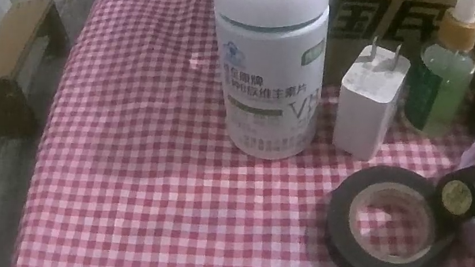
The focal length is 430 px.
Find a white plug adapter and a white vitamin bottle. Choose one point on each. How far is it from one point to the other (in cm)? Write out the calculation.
White plug adapter: pixel (372, 98), depth: about 19.9 cm
White vitamin bottle: pixel (270, 49), depth: about 17.3 cm
Offset across the image: about 5.3 cm
Depth offset = 19.9 - 17.3 = 2.6 cm
Total distance = sqrt(offset across the image^2 + depth offset^2) = sqrt(5.3^2 + 2.6^2) = 5.9 cm
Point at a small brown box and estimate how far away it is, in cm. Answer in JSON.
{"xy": [19, 65], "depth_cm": 77.3}
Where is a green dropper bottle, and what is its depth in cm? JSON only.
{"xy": [447, 71], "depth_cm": 20.2}
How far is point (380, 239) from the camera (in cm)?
20.3
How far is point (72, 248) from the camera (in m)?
0.21
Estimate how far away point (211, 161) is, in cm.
23.9
